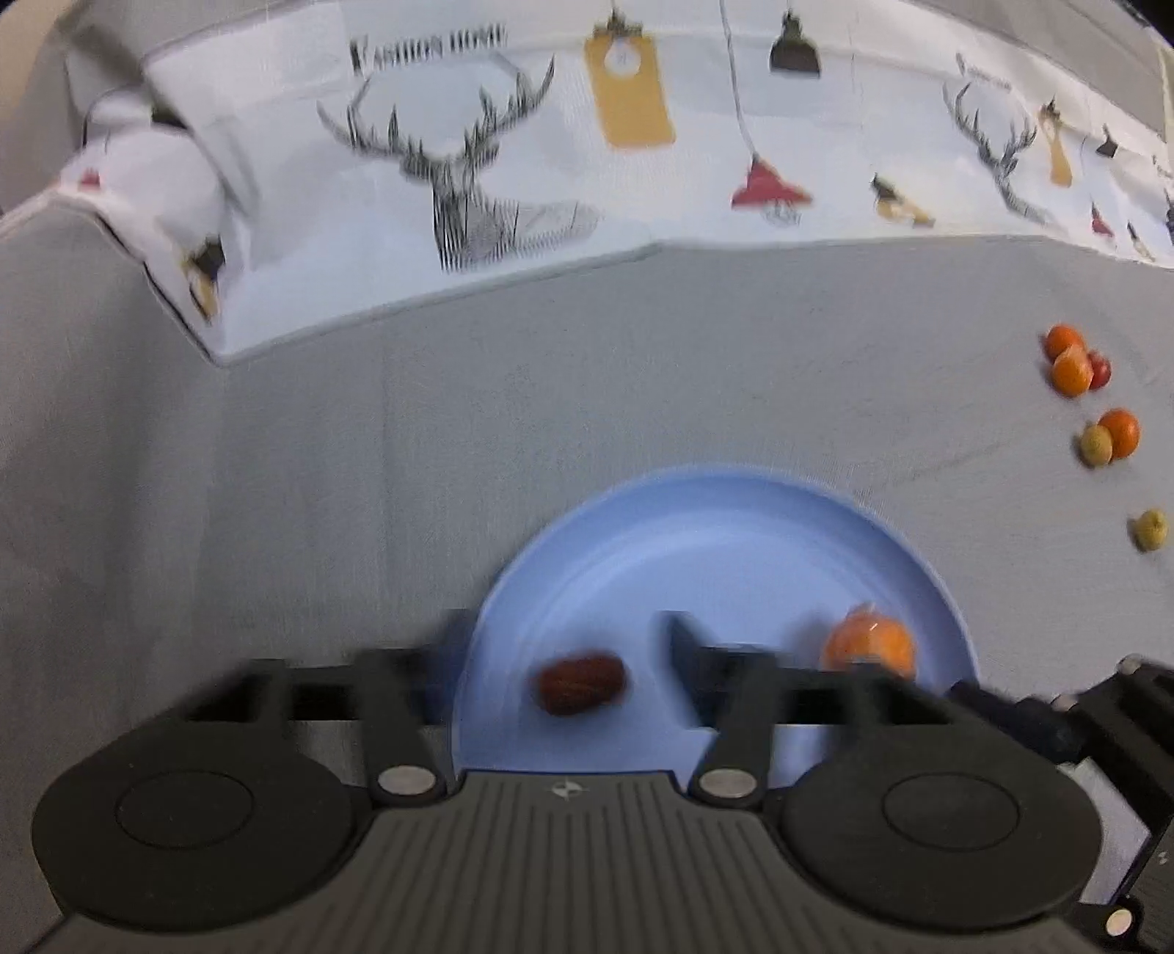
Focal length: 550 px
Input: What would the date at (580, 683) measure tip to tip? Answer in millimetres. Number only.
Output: 35
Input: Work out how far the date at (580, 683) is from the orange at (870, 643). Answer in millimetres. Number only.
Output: 103
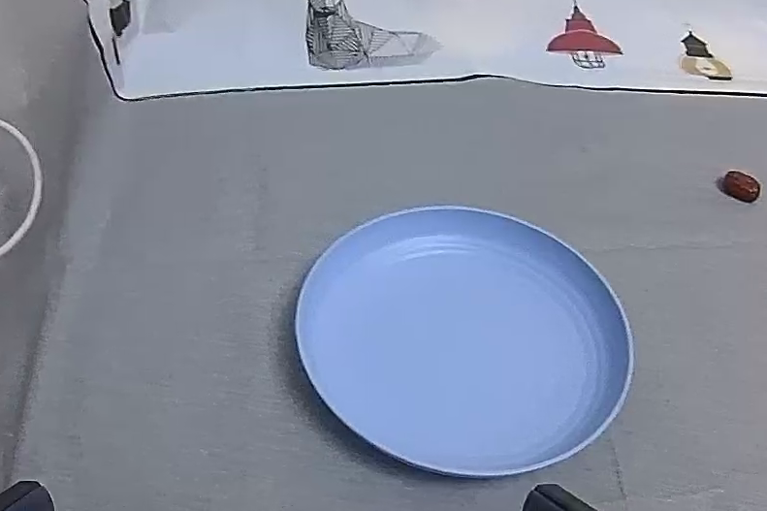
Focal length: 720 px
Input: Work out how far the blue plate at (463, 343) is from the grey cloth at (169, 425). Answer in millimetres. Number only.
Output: 177
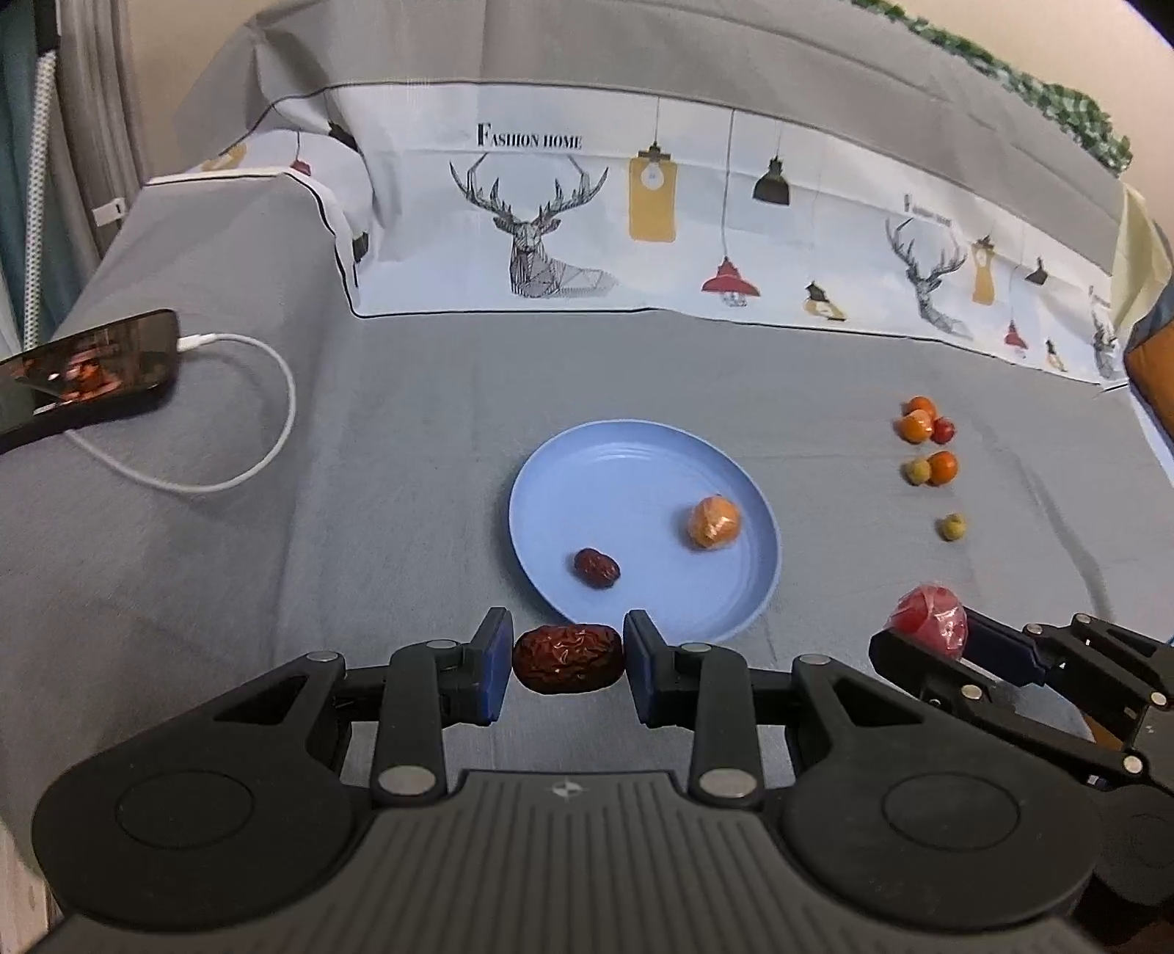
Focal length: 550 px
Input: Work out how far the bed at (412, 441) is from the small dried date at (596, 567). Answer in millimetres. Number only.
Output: 186
